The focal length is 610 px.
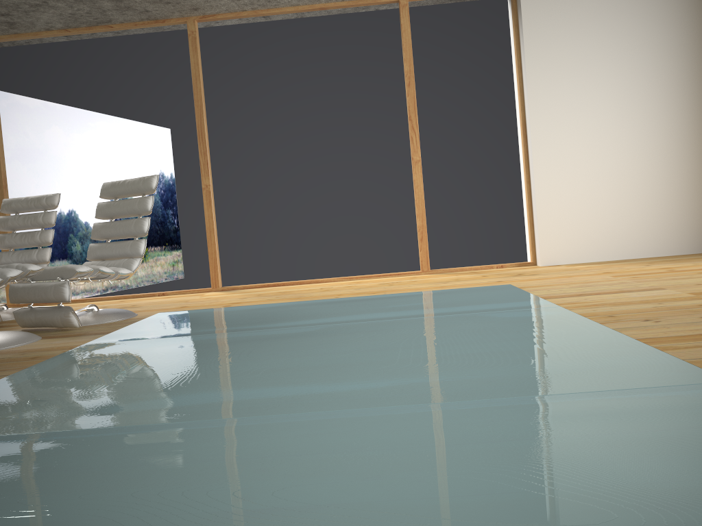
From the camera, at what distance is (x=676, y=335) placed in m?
2.16

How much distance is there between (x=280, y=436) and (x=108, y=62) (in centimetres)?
492

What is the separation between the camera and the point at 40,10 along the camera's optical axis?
4947mm

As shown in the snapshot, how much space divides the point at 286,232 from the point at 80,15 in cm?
252

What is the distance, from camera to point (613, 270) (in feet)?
14.4

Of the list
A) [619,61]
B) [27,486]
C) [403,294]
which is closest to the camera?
[27,486]

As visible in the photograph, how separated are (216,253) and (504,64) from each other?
9.97ft

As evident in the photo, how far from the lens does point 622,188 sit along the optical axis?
517 centimetres

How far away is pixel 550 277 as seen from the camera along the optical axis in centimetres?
431

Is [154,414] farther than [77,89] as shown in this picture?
No

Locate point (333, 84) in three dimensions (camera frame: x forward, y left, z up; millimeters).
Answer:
(5369, 154, 1417)

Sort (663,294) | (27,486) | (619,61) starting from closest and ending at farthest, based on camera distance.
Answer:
1. (27,486)
2. (663,294)
3. (619,61)

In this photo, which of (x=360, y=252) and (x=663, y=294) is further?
(x=360, y=252)

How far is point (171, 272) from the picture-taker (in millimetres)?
5478

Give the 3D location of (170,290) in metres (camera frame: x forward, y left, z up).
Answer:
(5.49, 1.63, -0.42)

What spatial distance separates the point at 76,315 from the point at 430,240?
2.96 m

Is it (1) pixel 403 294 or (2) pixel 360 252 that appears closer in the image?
(1) pixel 403 294

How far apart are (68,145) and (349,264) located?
2743 mm

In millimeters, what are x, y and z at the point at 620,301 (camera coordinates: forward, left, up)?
(3008, -1335, -282)

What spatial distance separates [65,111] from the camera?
17.9 feet

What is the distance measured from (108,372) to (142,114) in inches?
142

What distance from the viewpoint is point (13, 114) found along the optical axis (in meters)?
5.48

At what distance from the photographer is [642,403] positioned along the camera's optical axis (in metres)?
1.47
